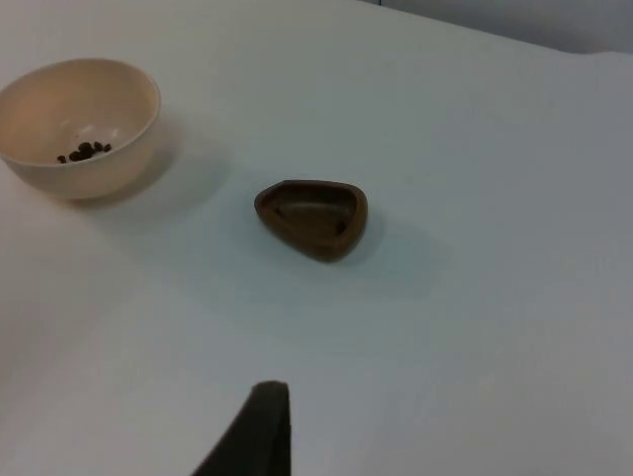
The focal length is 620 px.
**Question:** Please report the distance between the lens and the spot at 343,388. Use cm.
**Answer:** 42.4 cm.

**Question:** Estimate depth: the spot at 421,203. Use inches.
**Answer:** 21.3 in.

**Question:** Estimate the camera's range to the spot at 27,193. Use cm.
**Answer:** 55.3 cm.

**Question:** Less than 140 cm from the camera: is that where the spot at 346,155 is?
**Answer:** Yes.

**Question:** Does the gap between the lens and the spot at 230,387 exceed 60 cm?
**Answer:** No.

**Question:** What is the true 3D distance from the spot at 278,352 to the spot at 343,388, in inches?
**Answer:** 2.1 in.

